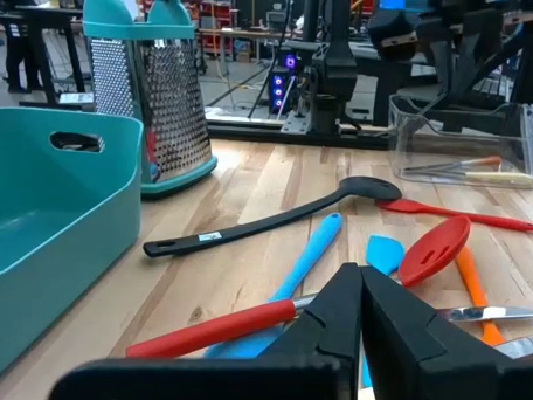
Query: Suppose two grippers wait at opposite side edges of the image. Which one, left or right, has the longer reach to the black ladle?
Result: Left.
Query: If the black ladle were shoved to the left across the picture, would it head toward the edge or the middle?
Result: The middle.
